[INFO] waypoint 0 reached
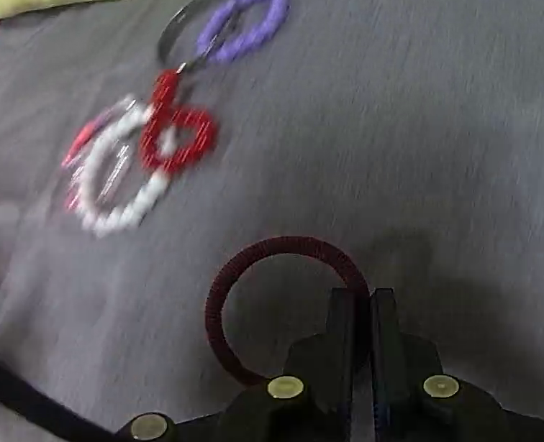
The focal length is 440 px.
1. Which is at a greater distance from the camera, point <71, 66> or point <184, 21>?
point <71, 66>
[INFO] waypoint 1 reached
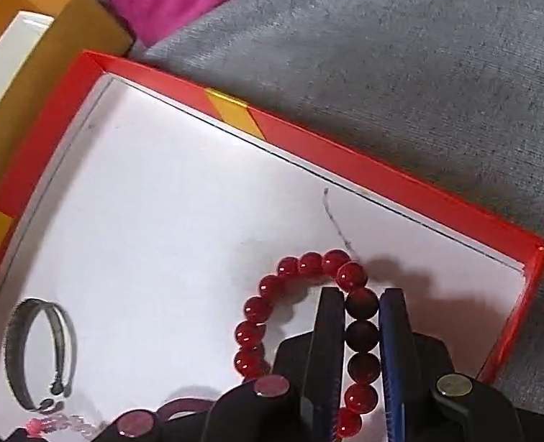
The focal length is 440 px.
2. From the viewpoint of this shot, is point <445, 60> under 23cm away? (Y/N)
Y
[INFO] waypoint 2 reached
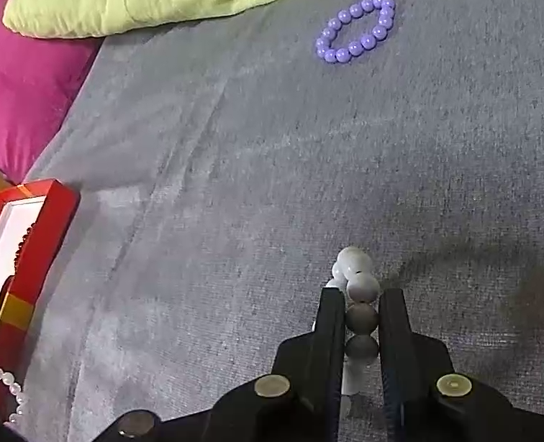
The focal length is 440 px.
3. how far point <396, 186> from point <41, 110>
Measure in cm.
roughly 56.1cm
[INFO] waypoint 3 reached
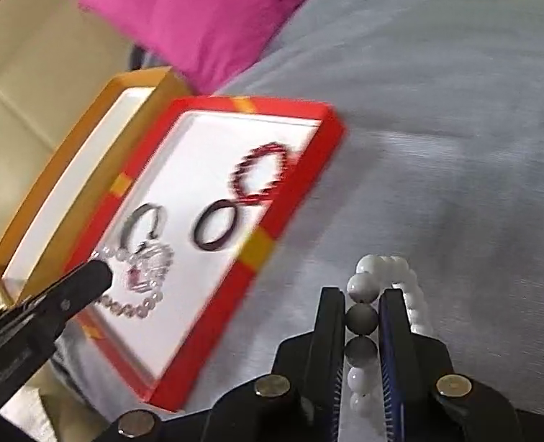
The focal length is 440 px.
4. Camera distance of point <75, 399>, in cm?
roughly 45.5cm
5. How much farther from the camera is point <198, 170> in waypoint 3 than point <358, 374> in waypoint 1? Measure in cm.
32.5cm
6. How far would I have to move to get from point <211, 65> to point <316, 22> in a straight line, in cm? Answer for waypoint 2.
roughly 10.8cm
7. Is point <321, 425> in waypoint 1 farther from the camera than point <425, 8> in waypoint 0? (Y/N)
N
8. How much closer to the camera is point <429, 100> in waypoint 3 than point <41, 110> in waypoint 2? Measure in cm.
24.1cm
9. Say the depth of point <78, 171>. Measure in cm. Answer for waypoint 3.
roughly 60.4cm
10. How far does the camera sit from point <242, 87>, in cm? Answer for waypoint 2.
roughly 32.5cm
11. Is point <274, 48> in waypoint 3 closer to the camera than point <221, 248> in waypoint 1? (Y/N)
N
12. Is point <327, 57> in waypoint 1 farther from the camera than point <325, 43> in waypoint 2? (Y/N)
N
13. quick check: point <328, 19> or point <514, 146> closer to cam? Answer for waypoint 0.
point <514, 146>
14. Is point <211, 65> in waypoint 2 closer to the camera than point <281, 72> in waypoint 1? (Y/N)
N
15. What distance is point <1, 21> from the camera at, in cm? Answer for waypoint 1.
roughly 34.0cm
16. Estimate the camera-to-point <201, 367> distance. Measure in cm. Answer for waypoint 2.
roughly 20.9cm
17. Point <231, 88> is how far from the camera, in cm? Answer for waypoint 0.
roughly 21.6cm
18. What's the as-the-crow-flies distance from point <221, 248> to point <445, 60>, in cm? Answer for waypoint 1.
roughly 11.9cm
